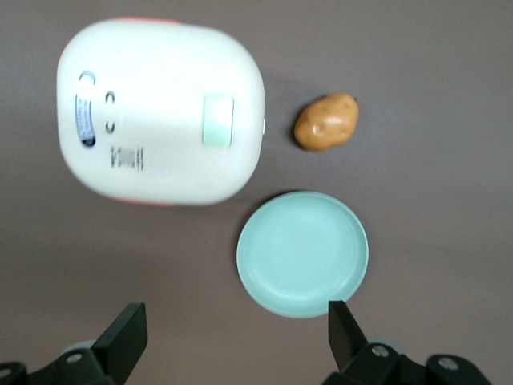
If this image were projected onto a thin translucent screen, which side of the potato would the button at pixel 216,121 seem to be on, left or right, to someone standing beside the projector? left
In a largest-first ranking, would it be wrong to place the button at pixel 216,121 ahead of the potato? yes
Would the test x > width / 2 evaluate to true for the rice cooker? no
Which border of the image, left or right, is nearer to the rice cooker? left
